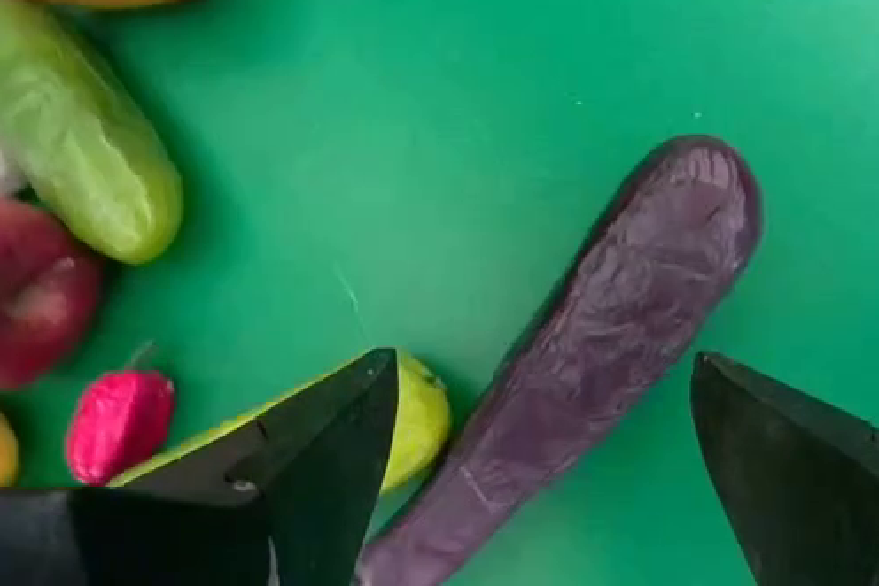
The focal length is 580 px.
1. Which direction, left or right, must x grow across the image so that the eggplant gets a smaller x than the small red fruit at (117, 424)?
left
2. Which way would you flick the small red fruit at (117, 424), left or right from the camera's view, to widen its gap to the eggplant?
left
